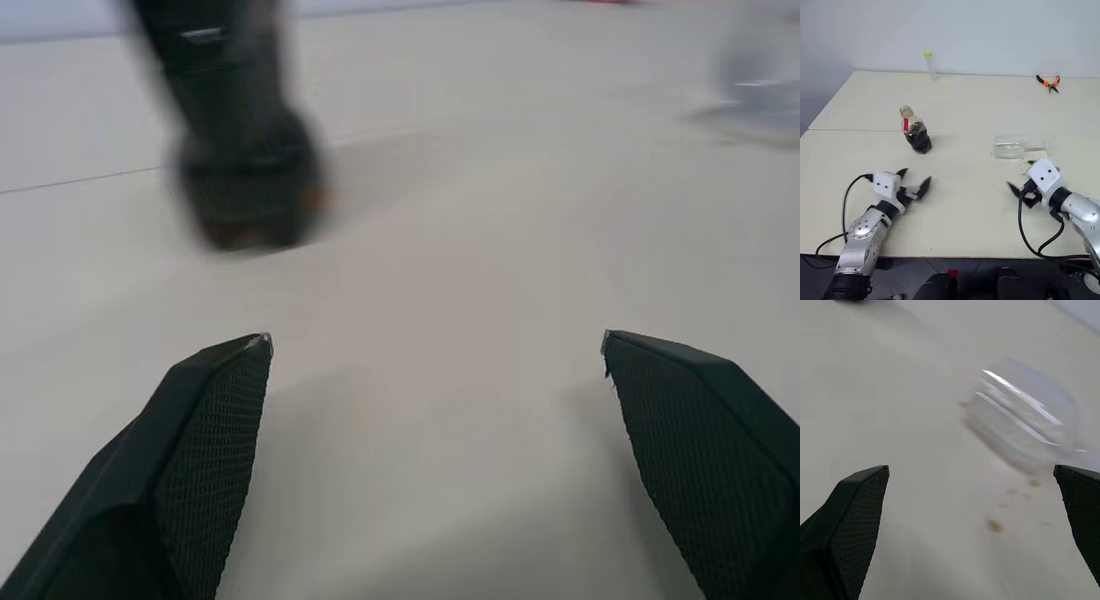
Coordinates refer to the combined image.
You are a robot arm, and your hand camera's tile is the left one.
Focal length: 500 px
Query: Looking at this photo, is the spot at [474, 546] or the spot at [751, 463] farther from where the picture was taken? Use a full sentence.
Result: Between the spot at [474, 546] and the spot at [751, 463], the one lying at greater depth is the spot at [474, 546].
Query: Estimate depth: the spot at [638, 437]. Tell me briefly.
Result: The depth of the spot at [638, 437] is 8.8 cm.
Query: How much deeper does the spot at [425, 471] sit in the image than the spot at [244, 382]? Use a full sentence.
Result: Compared with the spot at [244, 382], the spot at [425, 471] is farther from the lens by 2.3 cm.
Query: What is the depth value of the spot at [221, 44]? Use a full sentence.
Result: The camera is separated from the spot at [221, 44] by 12.5 cm.
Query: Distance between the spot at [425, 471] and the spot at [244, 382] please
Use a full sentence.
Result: The distance from the spot at [425, 471] to the spot at [244, 382] is 4.6 cm.
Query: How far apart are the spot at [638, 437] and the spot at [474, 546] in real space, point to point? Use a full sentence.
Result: The 3D distance between the spot at [638, 437] and the spot at [474, 546] comes to 3.8 cm.
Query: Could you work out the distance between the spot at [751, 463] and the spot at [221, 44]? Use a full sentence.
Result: Going straight from the spot at [751, 463] to the spot at [221, 44] covers 14.1 cm.
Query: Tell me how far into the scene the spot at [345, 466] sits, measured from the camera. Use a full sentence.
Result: The range from the camera to the spot at [345, 466] is 10.7 cm.
